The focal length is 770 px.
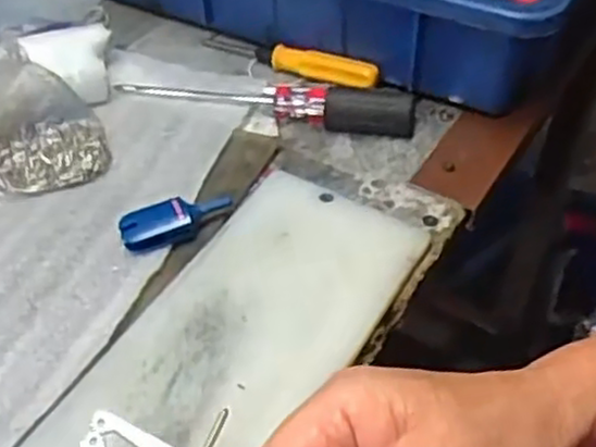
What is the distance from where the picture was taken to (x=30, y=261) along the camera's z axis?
37.4cm

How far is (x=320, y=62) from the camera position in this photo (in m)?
0.473

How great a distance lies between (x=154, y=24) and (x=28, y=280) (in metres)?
0.244

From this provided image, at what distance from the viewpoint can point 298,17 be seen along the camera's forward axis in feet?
1.539

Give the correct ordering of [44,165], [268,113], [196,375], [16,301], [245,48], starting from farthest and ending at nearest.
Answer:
1. [245,48]
2. [268,113]
3. [44,165]
4. [16,301]
5. [196,375]

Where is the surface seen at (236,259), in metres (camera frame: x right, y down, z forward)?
(-0.030, 0.017, 0.368)

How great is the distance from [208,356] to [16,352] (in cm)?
8.8

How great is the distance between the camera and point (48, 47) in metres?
0.462

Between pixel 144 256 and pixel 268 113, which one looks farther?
pixel 268 113

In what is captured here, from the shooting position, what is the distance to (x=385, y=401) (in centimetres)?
24.0

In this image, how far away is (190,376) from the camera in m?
0.317

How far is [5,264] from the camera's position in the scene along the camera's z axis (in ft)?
1.222

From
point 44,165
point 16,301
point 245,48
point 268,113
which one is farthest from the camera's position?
point 245,48

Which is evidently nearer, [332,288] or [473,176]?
[332,288]

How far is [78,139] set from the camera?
0.421 metres

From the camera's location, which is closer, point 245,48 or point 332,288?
point 332,288

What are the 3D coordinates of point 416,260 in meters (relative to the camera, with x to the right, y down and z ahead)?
(0.056, 0.018, 0.371)

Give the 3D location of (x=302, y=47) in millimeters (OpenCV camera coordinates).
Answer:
(2, -109, 484)

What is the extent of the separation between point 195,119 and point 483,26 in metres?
0.165

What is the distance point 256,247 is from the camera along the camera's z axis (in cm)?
37.4

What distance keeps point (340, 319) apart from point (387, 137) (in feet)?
0.450

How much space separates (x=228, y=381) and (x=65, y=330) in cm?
8.4

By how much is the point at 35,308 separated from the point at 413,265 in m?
0.181
